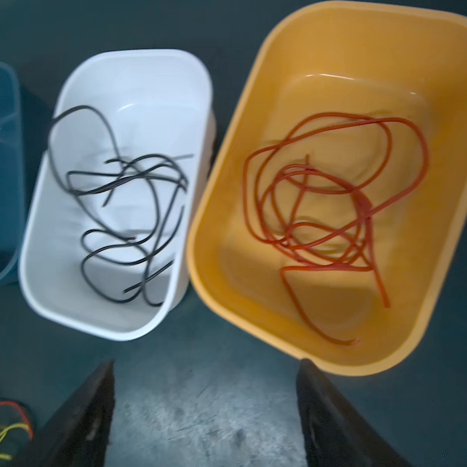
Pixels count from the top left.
Please say distance from gripper finger tip until the yellow tub seen at (466, 201). In centimeters, please.
Estimated at 18.8cm.

